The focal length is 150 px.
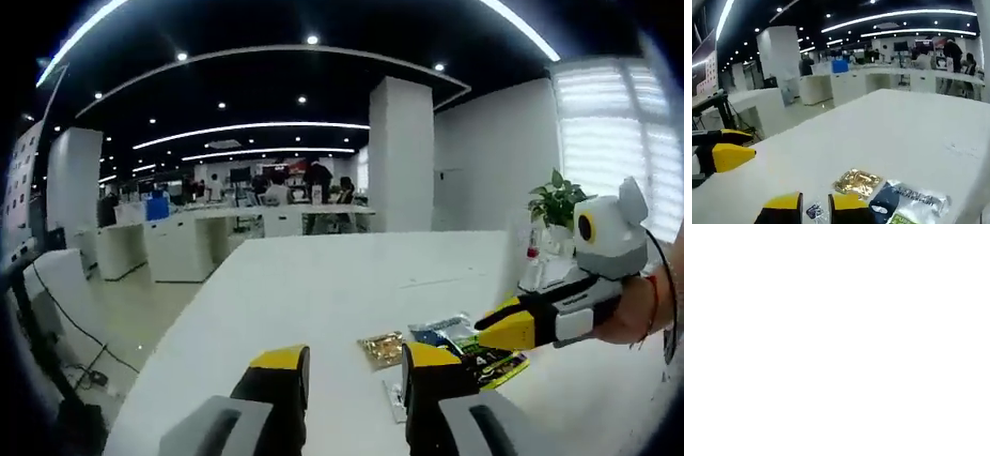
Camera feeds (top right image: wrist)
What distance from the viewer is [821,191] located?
0.234 meters

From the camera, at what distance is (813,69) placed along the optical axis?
11.577 feet

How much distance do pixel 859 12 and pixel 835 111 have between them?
485.3 cm

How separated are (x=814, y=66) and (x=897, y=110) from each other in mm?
3189

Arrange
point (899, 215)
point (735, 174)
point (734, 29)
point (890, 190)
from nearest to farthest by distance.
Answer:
1. point (899, 215)
2. point (890, 190)
3. point (735, 174)
4. point (734, 29)

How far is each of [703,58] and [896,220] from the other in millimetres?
790

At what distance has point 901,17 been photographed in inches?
173.31

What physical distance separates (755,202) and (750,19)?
15.708 ft

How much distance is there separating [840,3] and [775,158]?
448.5 centimetres

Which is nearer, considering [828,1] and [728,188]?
[728,188]

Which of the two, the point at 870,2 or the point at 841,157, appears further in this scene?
the point at 870,2

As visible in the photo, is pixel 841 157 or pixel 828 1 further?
pixel 828 1

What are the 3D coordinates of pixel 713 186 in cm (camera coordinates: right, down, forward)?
(-28.2, 16.4, 22.3)

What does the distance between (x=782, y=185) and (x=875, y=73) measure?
281.4cm

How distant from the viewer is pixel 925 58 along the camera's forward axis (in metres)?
2.835

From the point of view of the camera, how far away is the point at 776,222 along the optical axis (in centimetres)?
6.2

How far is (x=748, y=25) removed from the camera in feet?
11.530

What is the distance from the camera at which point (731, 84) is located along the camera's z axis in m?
4.253

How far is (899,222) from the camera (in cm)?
15.3

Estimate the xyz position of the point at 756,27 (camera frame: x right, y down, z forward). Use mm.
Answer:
(-2562, -2877, 3836)

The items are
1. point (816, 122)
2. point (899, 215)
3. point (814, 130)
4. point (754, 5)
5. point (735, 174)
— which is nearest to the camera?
point (899, 215)

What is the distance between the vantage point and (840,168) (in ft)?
0.958

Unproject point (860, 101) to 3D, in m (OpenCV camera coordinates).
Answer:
(0.100, -0.051, 0.763)
